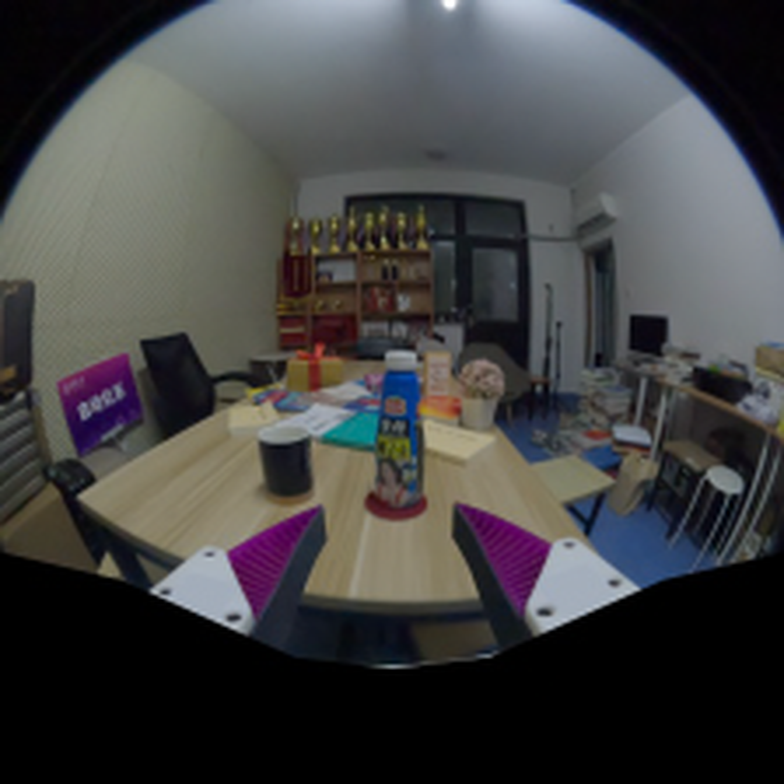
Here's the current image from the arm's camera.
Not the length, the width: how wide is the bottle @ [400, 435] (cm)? 5.4 cm
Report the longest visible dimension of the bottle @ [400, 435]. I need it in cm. 21.7 cm
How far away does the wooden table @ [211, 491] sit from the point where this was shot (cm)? 41.7 cm
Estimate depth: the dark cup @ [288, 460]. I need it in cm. 40.2 cm
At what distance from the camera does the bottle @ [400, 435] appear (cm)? 38.9 cm
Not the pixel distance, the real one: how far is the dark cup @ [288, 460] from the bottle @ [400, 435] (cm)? 16.1 cm
